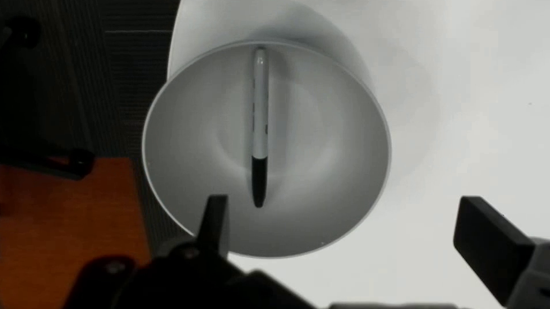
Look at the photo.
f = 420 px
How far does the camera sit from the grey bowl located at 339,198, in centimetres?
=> 34 centimetres
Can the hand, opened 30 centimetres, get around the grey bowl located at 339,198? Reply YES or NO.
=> YES
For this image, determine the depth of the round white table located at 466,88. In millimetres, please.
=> 326 millimetres
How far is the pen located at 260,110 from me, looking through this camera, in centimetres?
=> 32 centimetres
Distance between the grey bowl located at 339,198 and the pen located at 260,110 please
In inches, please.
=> 4 inches
